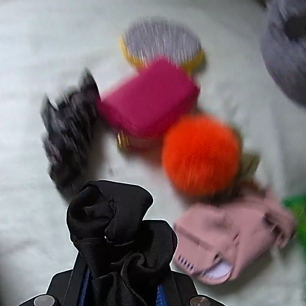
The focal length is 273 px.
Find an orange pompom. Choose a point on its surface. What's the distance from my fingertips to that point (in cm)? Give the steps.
Where the fingertips would meet: at (122, 255), depth ~ 13.1 cm
Orange pompom: at (200, 160), depth ~ 21.6 cm
Ahead = object depth - fingertip depth = 21.6 - 13.1 = 8.5 cm
Right of the fingertips ~ 6.3 cm
Down from the fingertips ~ -5.4 cm
Distance = sqrt(ahead**2 + right**2 + down**2) = sqrt(8.5**2 + 6.3**2 + (-5.4)**2) = 11.9 cm
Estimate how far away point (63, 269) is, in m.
0.224
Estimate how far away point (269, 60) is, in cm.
15.5
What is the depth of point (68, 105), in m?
0.250
